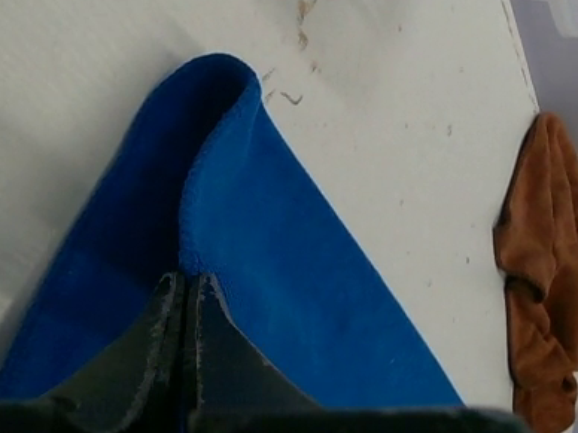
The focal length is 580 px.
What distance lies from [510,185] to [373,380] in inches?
10.85

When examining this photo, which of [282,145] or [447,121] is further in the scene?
[447,121]

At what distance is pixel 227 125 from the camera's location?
0.20m

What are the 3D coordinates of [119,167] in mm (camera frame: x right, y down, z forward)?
(-55, -16, 183)

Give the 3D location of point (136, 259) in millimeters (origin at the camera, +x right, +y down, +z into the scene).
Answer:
(-51, 14, 191)

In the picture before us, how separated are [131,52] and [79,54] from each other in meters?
0.02

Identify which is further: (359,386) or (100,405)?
(359,386)

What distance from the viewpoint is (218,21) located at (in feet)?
0.71

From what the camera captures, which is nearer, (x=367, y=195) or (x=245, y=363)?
(x=245, y=363)

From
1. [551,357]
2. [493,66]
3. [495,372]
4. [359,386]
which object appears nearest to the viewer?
[359,386]

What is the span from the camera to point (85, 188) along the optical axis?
17.6 centimetres

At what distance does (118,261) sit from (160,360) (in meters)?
0.10

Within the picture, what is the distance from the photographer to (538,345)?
0.58 metres

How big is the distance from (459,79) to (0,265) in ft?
1.13

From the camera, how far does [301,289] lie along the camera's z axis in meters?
0.27

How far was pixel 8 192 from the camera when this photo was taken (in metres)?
0.15

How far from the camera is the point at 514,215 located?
20.82 inches

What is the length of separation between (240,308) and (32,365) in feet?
0.28

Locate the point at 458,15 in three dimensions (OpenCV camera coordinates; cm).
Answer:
(11.5, -13.8, 40.4)

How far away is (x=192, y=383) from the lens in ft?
0.27

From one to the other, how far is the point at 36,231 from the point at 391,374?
236 millimetres

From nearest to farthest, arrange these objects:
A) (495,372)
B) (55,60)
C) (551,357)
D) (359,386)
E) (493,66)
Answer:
(55,60) < (359,386) < (493,66) < (495,372) < (551,357)

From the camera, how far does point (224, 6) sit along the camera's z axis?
218 mm
